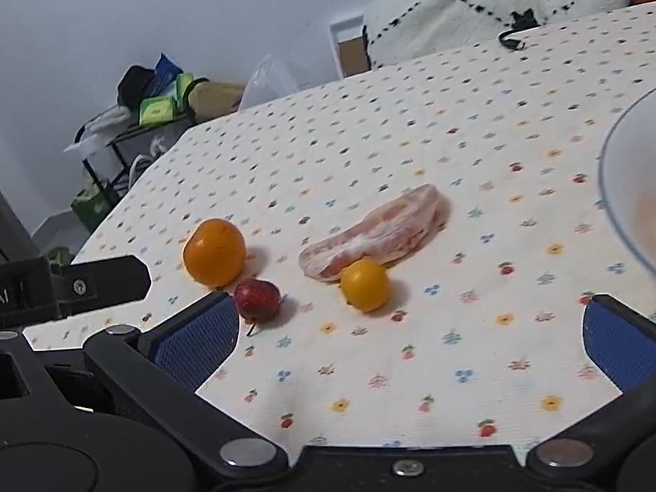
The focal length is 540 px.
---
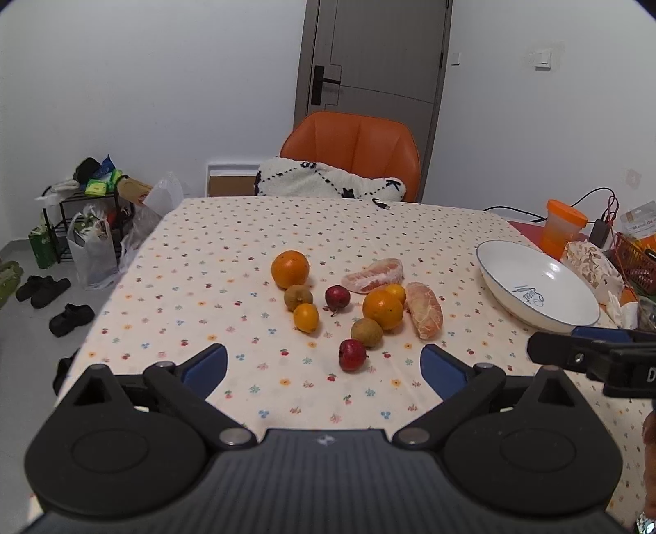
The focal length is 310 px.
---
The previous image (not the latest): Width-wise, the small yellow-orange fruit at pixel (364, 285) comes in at 2.4 cm.
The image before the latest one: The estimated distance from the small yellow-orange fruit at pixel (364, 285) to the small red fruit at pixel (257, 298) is 5.9 cm.
